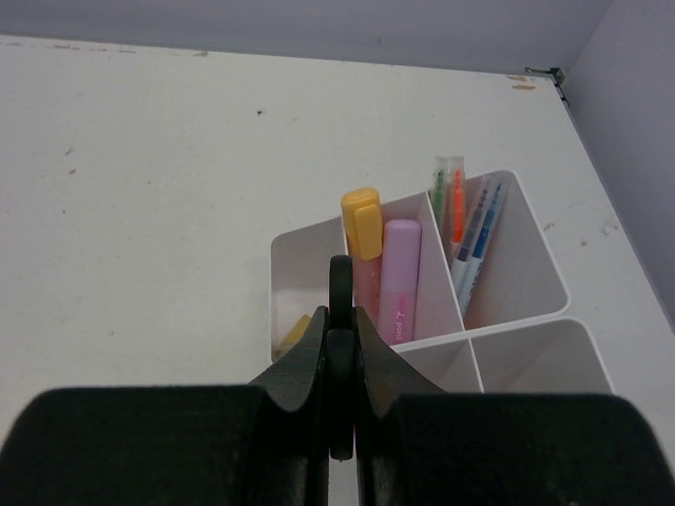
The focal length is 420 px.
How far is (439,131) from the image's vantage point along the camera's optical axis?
0.459 m

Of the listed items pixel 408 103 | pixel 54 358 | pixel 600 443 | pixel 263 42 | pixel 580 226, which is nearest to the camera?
pixel 600 443

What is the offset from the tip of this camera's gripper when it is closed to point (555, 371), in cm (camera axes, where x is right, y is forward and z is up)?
(10.6, 5.6, -3.8)

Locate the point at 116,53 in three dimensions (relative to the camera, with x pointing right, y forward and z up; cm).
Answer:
(-26.6, 47.4, 23.9)

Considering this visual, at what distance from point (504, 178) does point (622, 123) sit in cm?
34.5

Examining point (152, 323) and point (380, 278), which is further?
point (152, 323)

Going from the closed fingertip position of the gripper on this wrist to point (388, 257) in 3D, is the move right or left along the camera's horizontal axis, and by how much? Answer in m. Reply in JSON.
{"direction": "right", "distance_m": 0.028}

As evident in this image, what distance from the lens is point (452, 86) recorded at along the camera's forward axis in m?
0.506

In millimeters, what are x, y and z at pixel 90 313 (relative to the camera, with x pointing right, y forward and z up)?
(-191, 308, -41)

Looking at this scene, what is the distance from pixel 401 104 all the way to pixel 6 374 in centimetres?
43.8

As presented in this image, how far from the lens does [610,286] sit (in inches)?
14.58

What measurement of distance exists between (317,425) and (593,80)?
611 mm

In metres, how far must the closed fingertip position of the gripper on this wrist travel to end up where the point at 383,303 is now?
0.126

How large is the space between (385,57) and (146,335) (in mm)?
452

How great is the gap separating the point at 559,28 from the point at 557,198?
0.262 m

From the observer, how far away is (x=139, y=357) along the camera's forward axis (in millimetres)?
294

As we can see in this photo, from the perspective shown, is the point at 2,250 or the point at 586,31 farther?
the point at 586,31

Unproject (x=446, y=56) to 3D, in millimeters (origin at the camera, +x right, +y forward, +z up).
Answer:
(135, 551, 272)

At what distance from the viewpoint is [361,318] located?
0.132 m

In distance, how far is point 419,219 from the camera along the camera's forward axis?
0.263 metres

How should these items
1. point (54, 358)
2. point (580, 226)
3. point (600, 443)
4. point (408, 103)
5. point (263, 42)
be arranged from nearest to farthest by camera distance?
1. point (600, 443)
2. point (54, 358)
3. point (580, 226)
4. point (408, 103)
5. point (263, 42)

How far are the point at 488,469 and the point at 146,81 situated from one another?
526 mm

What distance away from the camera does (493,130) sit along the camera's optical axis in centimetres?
47.0

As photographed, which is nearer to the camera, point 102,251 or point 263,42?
point 102,251

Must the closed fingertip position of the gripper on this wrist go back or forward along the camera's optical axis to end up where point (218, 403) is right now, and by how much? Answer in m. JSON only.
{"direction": "back", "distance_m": 0.115}

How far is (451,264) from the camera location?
0.262 metres

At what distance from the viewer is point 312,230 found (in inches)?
10.77
